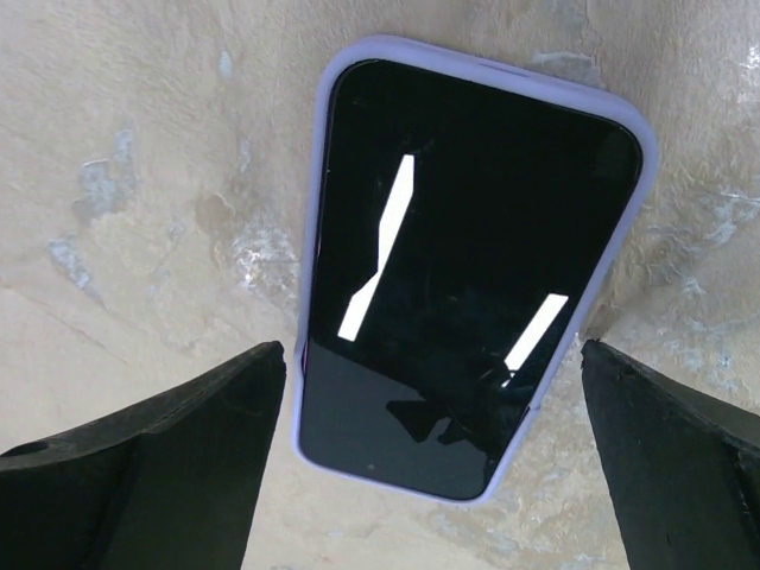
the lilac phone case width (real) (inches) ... 3
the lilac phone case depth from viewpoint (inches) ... 4
